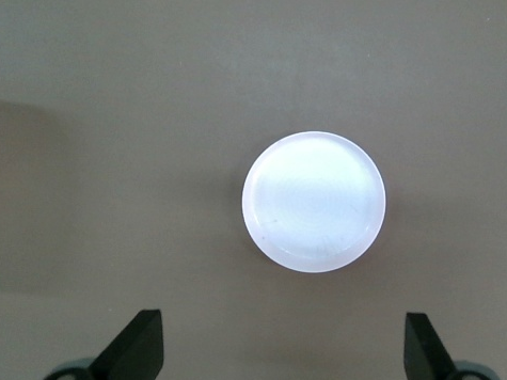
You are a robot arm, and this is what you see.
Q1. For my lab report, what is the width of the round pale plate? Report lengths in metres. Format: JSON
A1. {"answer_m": 0.185}

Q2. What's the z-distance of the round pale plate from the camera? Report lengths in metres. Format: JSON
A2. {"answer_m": 0.549}

